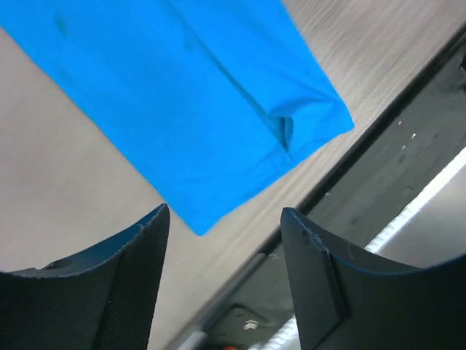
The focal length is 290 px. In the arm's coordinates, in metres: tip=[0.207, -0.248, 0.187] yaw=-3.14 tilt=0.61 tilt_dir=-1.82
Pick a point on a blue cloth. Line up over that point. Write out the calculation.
Blue cloth: pixel (209, 91)
Going straight down, the gripper lands at: (200, 146)
Gap right in the picture ~ 0.011 m
Gap up in the picture ~ 0.059 m
Picture right, in the arm's axes = (cos(yaw), sin(yaw)) = (cos(-3.14), sin(-3.14)) = (-1.000, -0.002)
Picture up, in the arm's axes = (-sin(yaw), cos(yaw)) = (0.002, -1.000)
Move = gap right * picture right + gap up * picture up = 0.011 * (-1.000, -0.002) + 0.059 * (0.002, -1.000) = (-0.011, -0.059) m
Goal = tip + move = (0.207, -0.248) + (-0.011, -0.059) = (0.196, -0.307) m
Length of the move = sqrt((-0.011)**2 + (-0.059)**2) = 0.060 m
Lined up before the move (within 0.02 m)? 0.060 >= 0.02, so no
